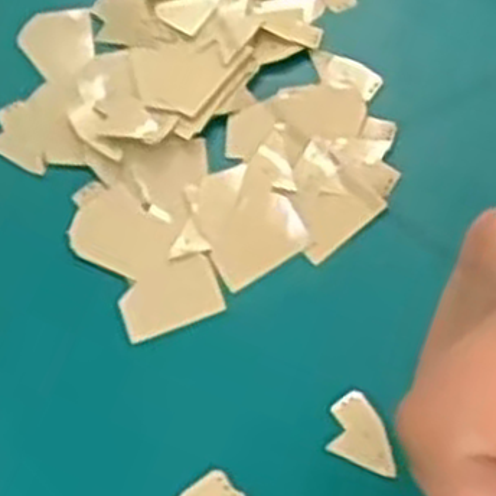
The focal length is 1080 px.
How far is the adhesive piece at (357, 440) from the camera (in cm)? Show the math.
Edge pixels: (354, 390), (385, 478)
Real span ~ 2.7 cm
Span in the image = sqrt((385 - 354)**2 + (478 - 390)**2) = 93 px
Depth = focal length * real span / span in the image = 1080 * 2.7 / 93 = 31.4 cm
